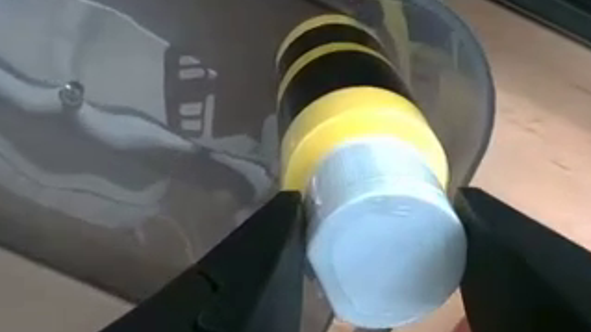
Q1. In the picture, is moving to the white cap located at x=386, y=240 from the centre a move away from or towards the left edge?
A1. Away from

Q2. If the photo were read like a map with north at the top, which of the yellow-banded paint bottle located at x=362, y=147 or the white cap located at x=386, y=240 would be further north?
A2. The yellow-banded paint bottle

